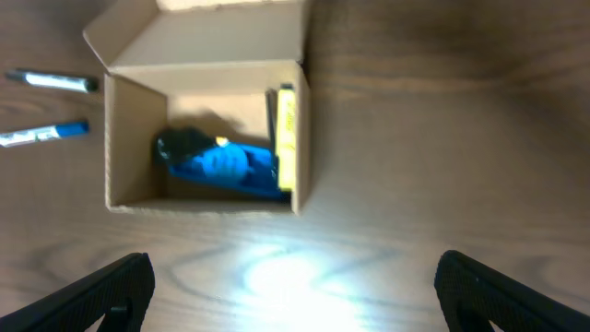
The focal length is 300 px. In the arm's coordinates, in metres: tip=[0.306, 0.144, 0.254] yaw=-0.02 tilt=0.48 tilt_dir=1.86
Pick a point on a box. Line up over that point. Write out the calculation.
Box: pixel (195, 54)
Spot straight below the gripper: (328, 200)
Error right in the picture ≈ -0.123 m
Error up in the picture ≈ 0.145 m
Picture right, in the arm's axes = (cos(yaw), sin(yaw)) = (cos(-0.02), sin(-0.02)) = (1.000, -0.020)
Picture up, in the arm's axes = (-sin(yaw), cos(yaw)) = (0.020, 1.000)
Move = error right × picture right + error up × picture up = -0.123 × (1.000, -0.020) + 0.145 × (0.020, 1.000) = (-0.120, 0.147) m
Goal = tip + move = (0.306, 0.144) + (-0.120, 0.147) = (0.186, 0.291) m
Distance to move = √((-0.120)² + 0.147²) = 0.190 m
Lined up before the move (within 0.02 m)? 0.190 ≥ 0.02, so no
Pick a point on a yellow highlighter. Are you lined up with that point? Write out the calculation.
Yellow highlighter: pixel (286, 142)
Spot straight below the gripper: (328, 200)
Error right in the picture ≈ -0.040 m
Error up in the picture ≈ 0.063 m
Picture right, in the arm's axes = (cos(yaw), sin(yaw)) = (cos(-0.02), sin(-0.02)) = (1.000, -0.020)
Picture up, in the arm's axes = (-sin(yaw), cos(yaw)) = (0.020, 1.000)
Move = error right × picture right + error up × picture up = -0.040 × (1.000, -0.020) + 0.063 × (0.020, 1.000) = (-0.039, 0.064) m
Goal = tip + move = (0.306, 0.144) + (-0.039, 0.064) = (0.267, 0.208) m
Distance to move = √((-0.039)² + 0.064²) = 0.075 m
Lined up (within 0.02 m)? 0.075 ≥ 0.02, so no
